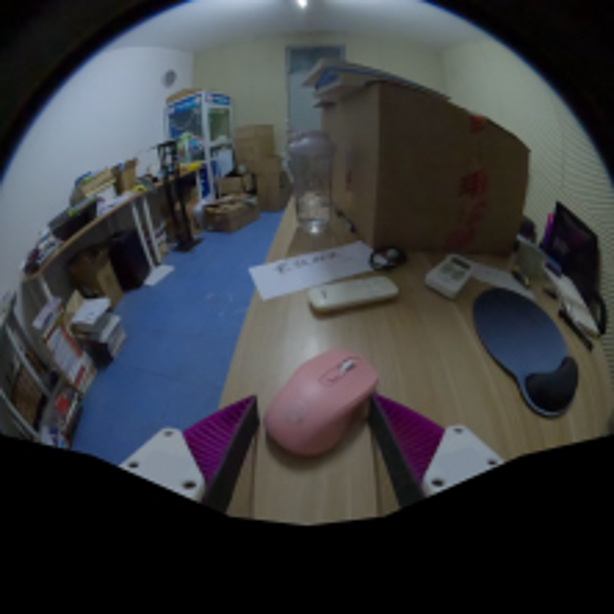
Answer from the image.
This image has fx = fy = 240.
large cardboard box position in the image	x=427, y=159
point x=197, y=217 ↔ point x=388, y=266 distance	268.3 centimeters
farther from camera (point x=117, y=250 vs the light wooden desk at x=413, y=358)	point x=117, y=250
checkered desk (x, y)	checkered desk not found
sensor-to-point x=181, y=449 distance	8.0 centimeters
